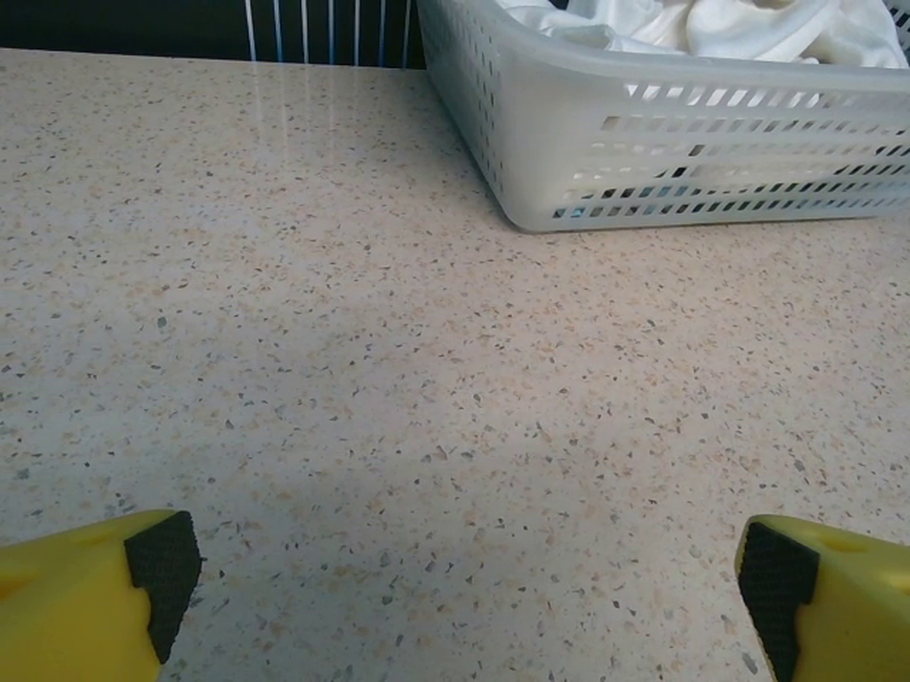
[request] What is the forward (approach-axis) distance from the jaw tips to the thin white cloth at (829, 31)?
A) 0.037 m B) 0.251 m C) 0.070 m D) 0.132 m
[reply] B
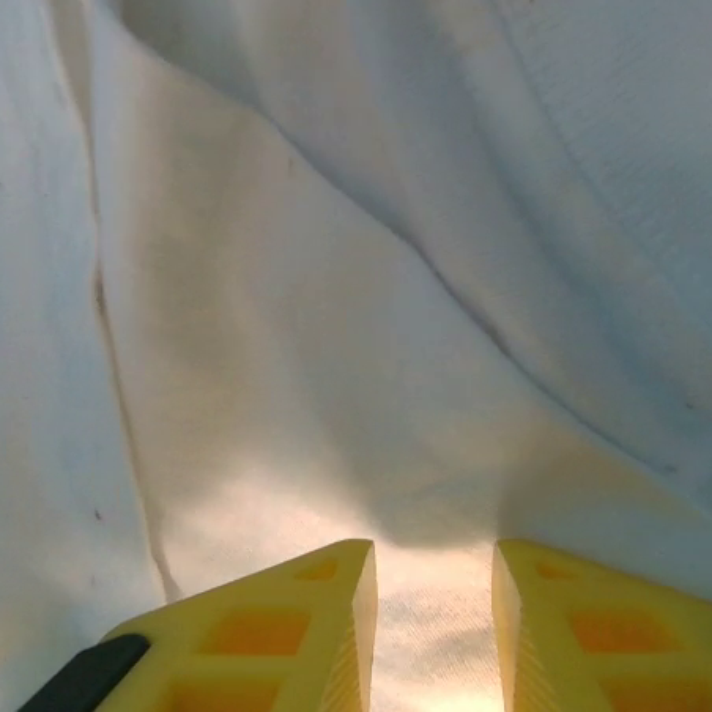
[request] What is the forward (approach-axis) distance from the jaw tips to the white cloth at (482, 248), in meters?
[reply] 0.009 m
